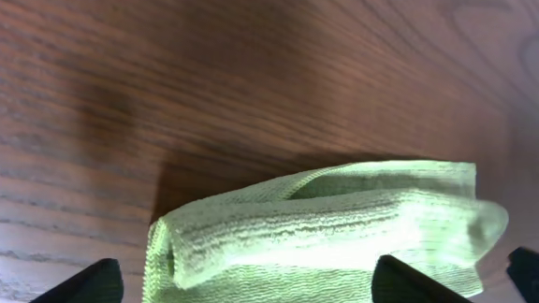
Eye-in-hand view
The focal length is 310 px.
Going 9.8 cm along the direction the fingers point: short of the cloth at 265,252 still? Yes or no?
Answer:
no
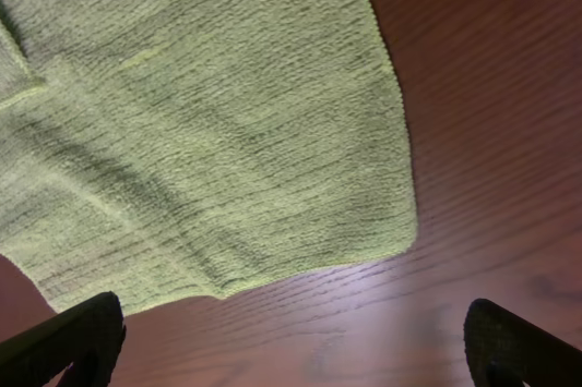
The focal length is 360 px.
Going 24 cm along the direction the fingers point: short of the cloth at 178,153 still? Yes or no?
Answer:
no
